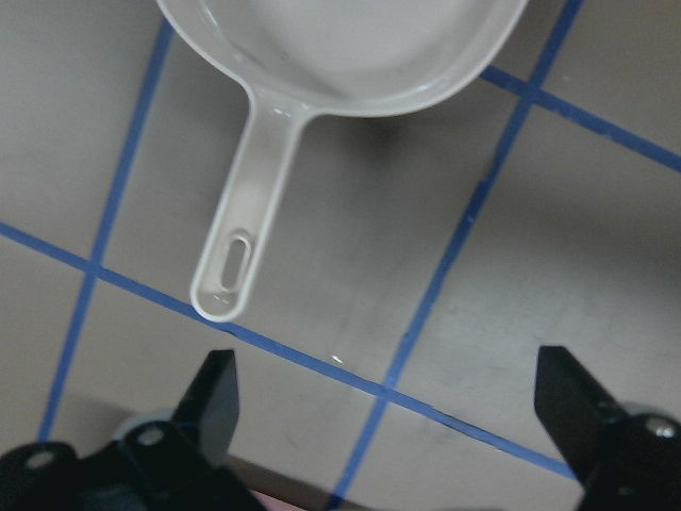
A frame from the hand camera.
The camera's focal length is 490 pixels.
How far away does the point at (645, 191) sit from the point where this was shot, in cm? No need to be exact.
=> 33 cm
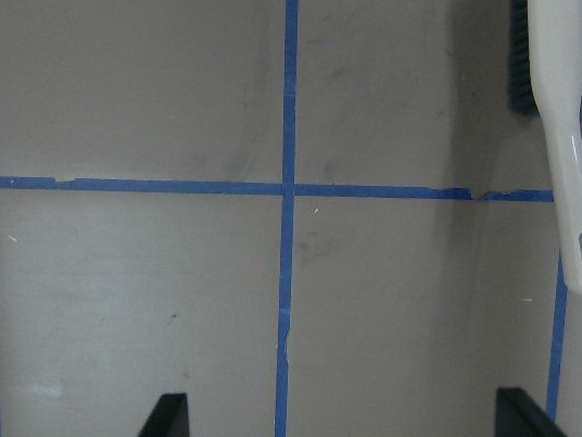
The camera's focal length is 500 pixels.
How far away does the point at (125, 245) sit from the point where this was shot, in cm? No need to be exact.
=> 42 cm
